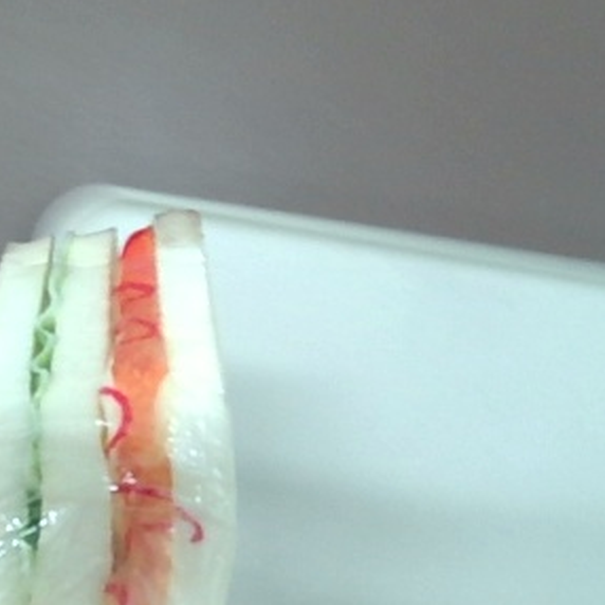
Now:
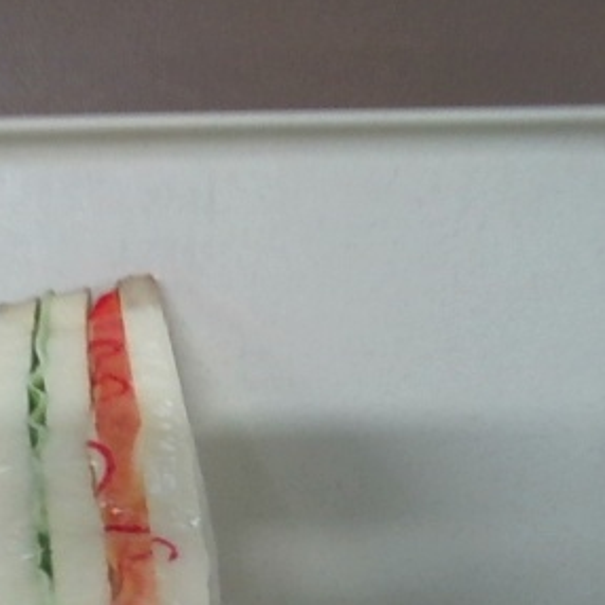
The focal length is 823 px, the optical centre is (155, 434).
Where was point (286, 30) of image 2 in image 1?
[577, 213]
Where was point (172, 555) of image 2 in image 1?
moved
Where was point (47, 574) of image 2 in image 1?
moved
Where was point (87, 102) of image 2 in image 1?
[458, 232]
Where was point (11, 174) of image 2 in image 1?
[406, 264]
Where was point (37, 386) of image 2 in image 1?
moved
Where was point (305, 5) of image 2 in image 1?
[591, 201]
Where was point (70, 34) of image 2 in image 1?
[458, 193]
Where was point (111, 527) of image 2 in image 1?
moved
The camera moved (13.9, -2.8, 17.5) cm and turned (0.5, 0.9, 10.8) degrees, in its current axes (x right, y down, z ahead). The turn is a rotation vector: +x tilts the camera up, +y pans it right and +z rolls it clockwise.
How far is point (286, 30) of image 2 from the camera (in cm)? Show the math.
In image 1: (577, 213)
Lens distortion: small
With the camera's turn undone = (577, 213) rotated by (-0.5, -0.9, -10.8) degrees = (512, 149)
Shift in x = 512 - 286 = 226 px
Pixels from centre = 512 - 155 = 357 px
Depth = (focal length * move right - pixels from centre * move ahead) / shift = (823 * 13.9 - 357 * 17.5) / 226 = (11439.7 - 6247.5) / 226 = 5192.2 / 226 = 23.0 cm
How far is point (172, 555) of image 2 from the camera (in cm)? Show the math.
In image 1: it moved, so can't triangulate
Estimated depth: about 17.6 cm
